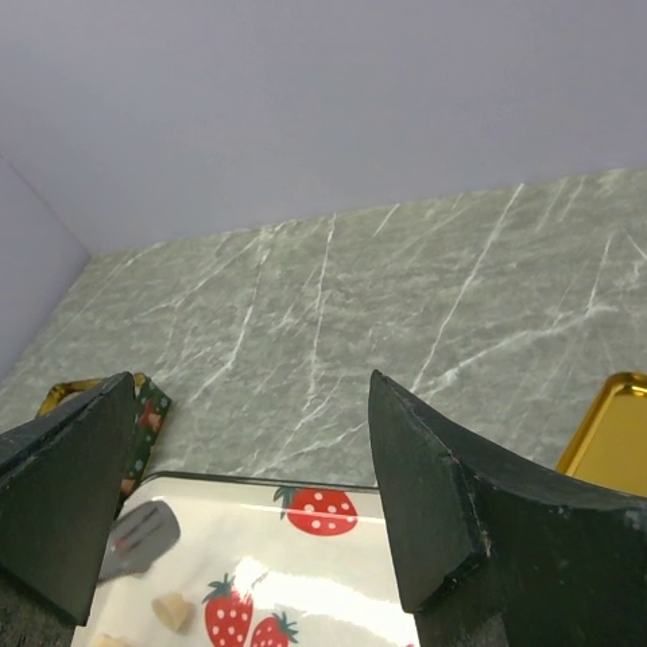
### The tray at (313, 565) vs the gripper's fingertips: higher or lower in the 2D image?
The tray at (313, 565) is lower in the 2D image.

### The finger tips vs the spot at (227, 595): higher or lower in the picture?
The finger tips are higher in the picture.

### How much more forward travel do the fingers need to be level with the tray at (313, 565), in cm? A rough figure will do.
Approximately 4 centimetres.

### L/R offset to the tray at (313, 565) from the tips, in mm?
Roughly 42 millimetres to the right for the tray at (313, 565).

